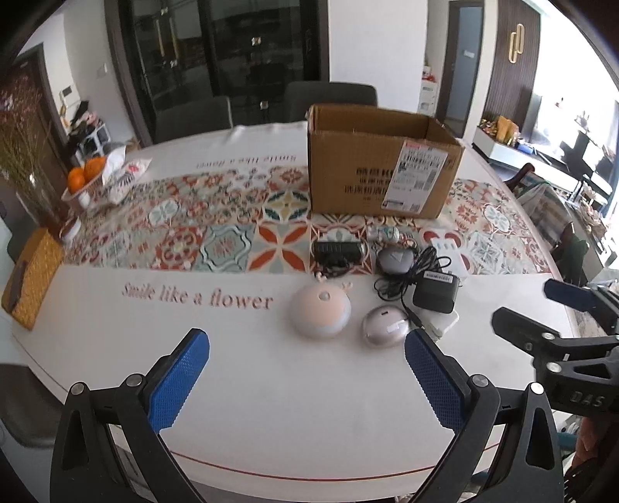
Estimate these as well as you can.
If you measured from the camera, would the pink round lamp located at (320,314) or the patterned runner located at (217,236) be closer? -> the pink round lamp
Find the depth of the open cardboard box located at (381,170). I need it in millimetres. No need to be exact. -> 320 millimetres
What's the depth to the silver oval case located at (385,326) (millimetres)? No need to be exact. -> 252 millimetres
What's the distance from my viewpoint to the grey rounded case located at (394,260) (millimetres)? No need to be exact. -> 308 millimetres
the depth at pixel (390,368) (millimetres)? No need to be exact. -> 249 millimetres
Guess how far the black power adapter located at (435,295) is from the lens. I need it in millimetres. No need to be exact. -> 245 millimetres
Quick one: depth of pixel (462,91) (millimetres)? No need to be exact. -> 2292 millimetres
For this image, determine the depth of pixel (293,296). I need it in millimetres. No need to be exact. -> 315 millimetres
